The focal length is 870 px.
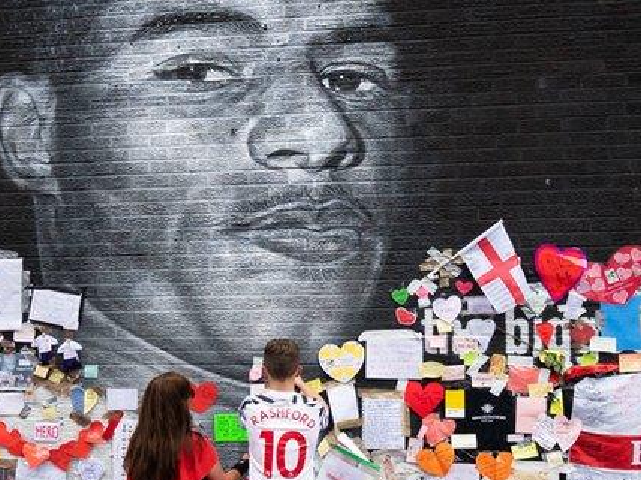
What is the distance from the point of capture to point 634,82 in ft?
17.5

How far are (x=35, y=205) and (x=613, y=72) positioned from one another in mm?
3601

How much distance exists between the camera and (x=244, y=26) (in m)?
5.52

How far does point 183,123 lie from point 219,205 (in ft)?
1.88

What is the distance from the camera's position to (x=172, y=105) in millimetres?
5508

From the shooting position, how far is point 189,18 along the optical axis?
556 centimetres

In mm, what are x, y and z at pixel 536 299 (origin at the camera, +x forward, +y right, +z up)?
(5202, 1248, -354)

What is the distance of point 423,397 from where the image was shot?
5163 millimetres

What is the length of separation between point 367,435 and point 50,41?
3192mm

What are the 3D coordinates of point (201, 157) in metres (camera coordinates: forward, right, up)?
(5.45, -0.75, 0.51)

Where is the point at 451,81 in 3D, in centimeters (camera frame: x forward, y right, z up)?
(538, 77, 94)

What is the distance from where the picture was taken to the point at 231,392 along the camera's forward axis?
5.31 metres

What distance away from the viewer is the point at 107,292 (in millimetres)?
5409

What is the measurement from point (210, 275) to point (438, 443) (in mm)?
1697

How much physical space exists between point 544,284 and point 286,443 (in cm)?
184

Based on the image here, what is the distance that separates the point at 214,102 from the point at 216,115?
3.5 inches

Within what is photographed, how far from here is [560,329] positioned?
520 centimetres

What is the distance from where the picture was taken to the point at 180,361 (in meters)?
5.35
